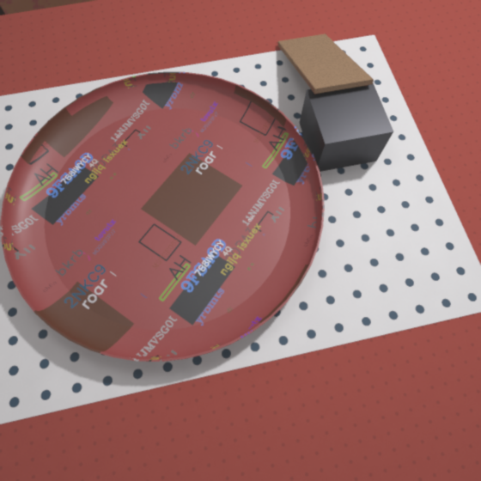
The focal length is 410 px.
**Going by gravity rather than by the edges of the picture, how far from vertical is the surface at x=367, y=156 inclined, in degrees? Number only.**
0

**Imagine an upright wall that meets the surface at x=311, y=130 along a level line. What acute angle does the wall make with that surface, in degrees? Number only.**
0

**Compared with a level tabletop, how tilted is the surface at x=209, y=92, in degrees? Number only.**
37

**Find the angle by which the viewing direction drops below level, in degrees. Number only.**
68

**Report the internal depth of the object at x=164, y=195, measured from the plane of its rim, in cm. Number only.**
2.2

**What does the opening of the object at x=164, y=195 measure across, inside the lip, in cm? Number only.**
27.6

